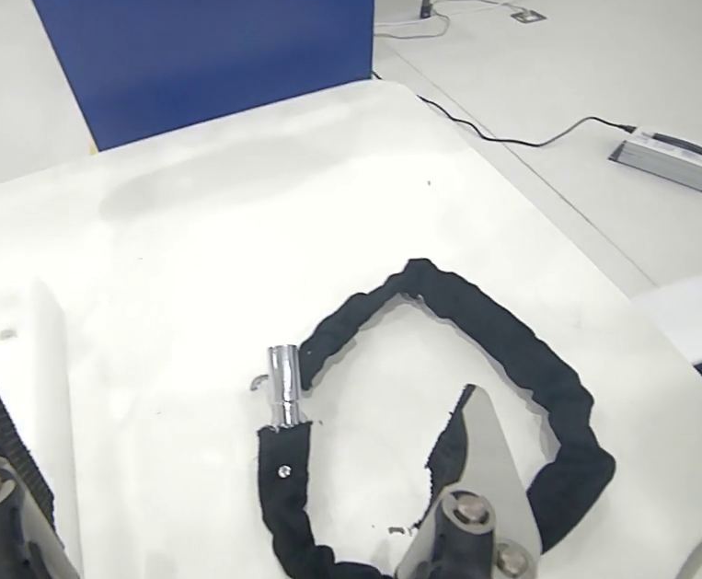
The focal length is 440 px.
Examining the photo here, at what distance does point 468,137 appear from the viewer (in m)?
1.745

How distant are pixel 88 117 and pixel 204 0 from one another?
205mm

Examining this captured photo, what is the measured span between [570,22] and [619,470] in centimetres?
262.7

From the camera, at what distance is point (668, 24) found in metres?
2.363

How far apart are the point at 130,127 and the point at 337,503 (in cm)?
57.5

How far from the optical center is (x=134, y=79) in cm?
55.9

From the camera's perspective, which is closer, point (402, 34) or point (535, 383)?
point (535, 383)

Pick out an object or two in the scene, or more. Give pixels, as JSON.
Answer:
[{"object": "chain", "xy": [531, 362]}]

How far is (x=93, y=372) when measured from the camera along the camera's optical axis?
0.301m

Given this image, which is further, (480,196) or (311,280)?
(480,196)

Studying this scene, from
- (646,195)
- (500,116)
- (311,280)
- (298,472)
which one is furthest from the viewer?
(500,116)

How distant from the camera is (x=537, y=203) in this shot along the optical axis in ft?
4.838

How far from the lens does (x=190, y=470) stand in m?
0.248

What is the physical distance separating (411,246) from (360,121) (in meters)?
0.216

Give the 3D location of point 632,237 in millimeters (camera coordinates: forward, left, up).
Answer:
(1360, -722, 125)

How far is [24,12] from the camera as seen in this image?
327.1 centimetres

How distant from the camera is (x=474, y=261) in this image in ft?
1.252

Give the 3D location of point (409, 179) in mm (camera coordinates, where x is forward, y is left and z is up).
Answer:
(462, -52, 101)
